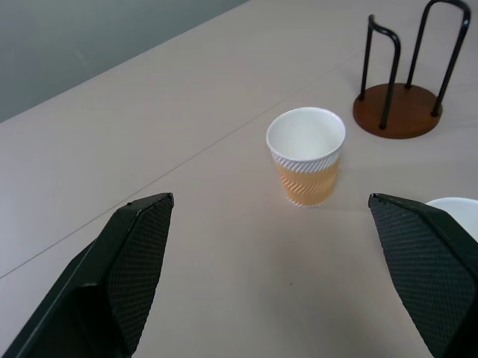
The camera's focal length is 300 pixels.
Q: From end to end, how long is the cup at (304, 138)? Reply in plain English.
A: Roughly 0.099 m.
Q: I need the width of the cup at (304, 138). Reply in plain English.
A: It measures about 0.066 m.
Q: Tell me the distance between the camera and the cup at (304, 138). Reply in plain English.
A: The camera is 0.307 m from the cup at (304, 138).
